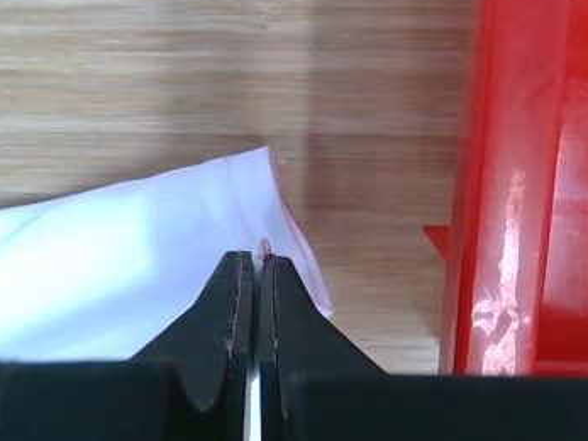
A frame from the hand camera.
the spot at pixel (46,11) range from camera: 17.5 centimetres
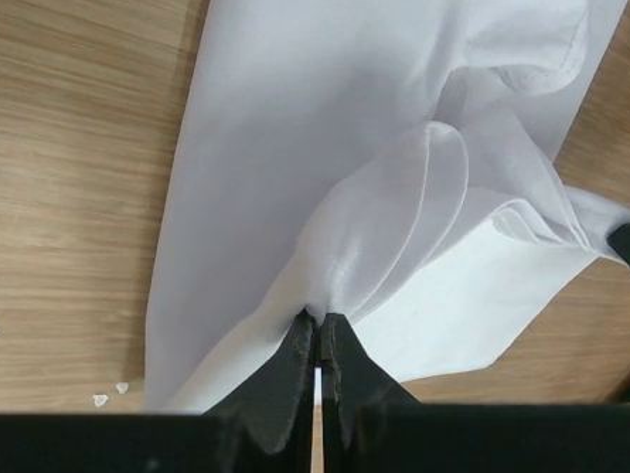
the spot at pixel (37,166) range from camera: 18.2 centimetres
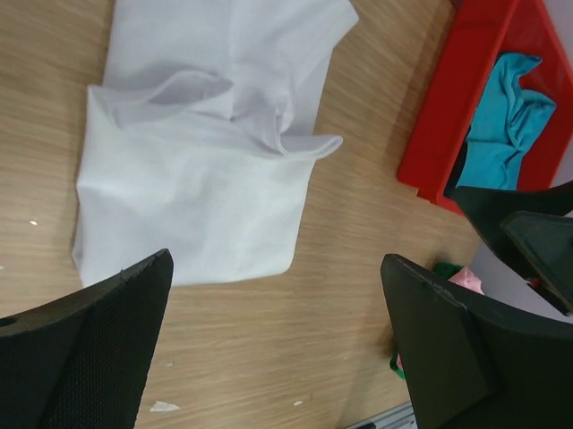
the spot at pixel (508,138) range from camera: 63.8 centimetres
